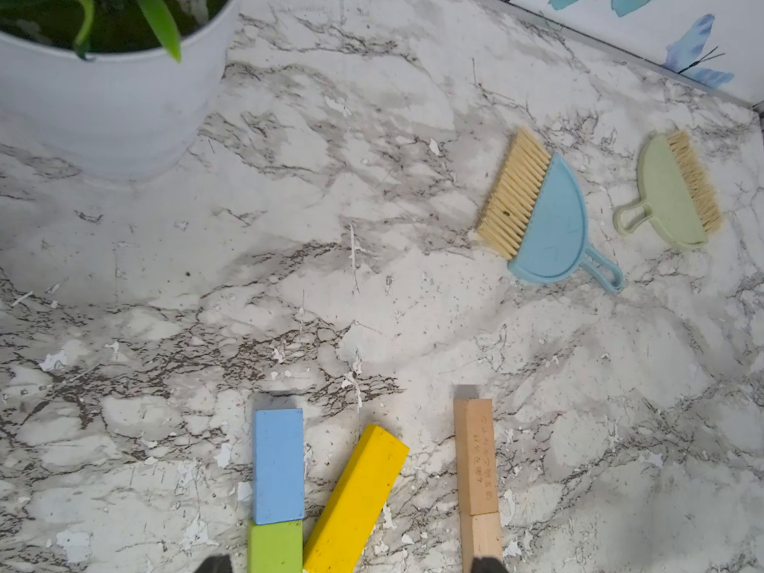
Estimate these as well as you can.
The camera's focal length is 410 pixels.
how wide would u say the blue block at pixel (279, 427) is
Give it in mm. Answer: Just about 28 millimeters.
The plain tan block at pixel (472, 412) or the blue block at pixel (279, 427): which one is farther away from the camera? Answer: My answer is the plain tan block.
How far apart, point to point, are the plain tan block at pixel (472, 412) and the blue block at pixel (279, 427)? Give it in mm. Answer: About 140 millimeters.
